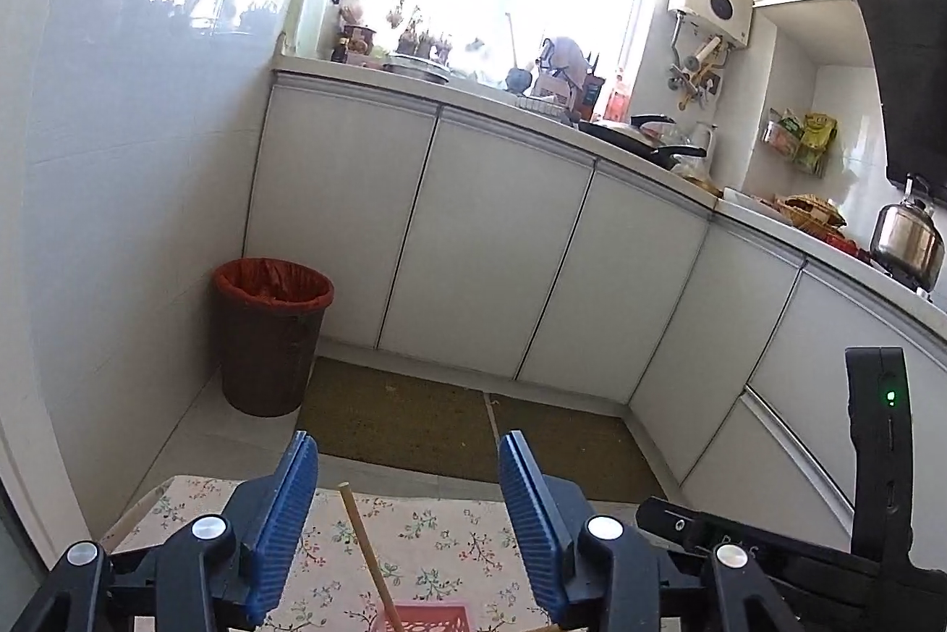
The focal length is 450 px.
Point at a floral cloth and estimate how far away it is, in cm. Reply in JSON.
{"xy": [330, 622], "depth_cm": 35.9}
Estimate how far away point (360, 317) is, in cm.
117.6
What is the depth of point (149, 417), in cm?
71.7
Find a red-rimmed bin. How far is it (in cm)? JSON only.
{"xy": [273, 302], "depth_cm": 83.0}
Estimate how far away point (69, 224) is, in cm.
38.7
